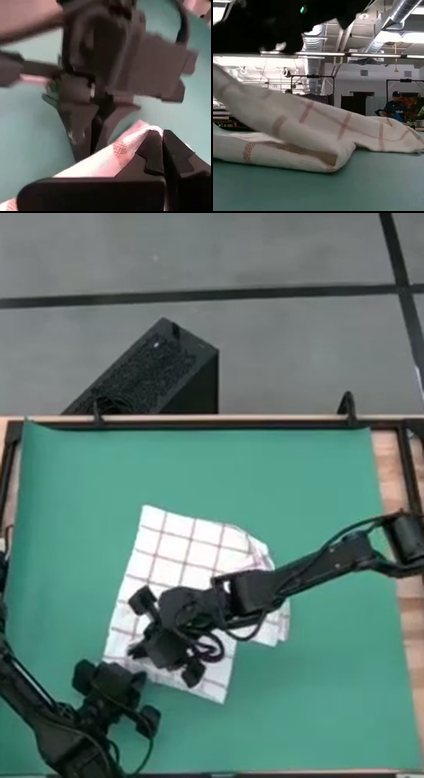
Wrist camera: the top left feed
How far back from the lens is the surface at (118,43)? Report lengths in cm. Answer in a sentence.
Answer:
From the viewpoint of this photo, the surface at (118,43) is 10.3cm away.
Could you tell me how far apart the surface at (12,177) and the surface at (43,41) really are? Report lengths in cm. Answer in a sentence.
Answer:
From the surface at (12,177) to the surface at (43,41) it is 17.2cm.
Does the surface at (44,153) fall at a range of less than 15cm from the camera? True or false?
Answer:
False.
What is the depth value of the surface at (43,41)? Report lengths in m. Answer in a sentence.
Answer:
From where the picture was taken, the surface at (43,41) is about 0.273m away.
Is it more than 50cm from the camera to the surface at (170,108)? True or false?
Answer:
False.
